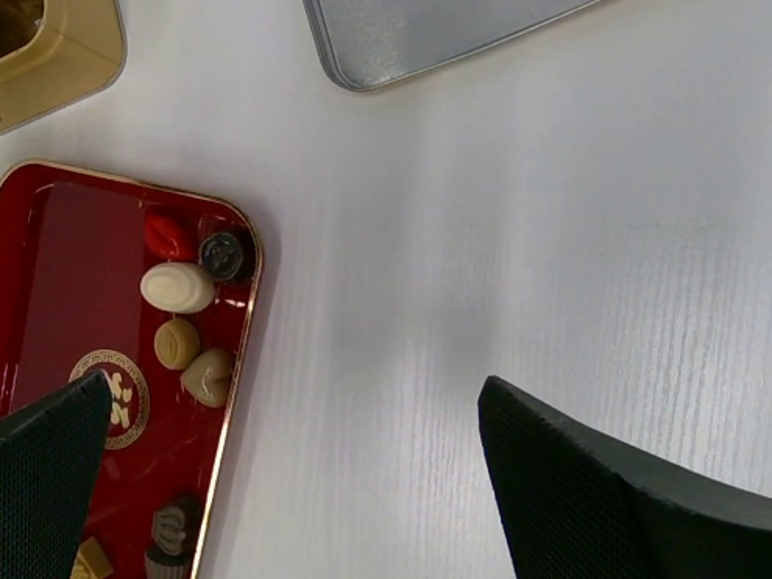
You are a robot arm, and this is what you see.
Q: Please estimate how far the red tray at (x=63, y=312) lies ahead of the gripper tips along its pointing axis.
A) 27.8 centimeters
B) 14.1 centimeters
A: B) 14.1 centimeters
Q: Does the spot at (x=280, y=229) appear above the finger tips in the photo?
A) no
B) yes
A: B) yes
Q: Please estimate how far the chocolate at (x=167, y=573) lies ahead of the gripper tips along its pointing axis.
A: 1.6 centimeters
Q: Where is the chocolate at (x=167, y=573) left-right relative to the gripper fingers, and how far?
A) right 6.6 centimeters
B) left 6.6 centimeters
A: B) left 6.6 centimeters
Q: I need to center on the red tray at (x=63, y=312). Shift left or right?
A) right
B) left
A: B) left
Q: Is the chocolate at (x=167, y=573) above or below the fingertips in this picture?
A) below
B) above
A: A) below
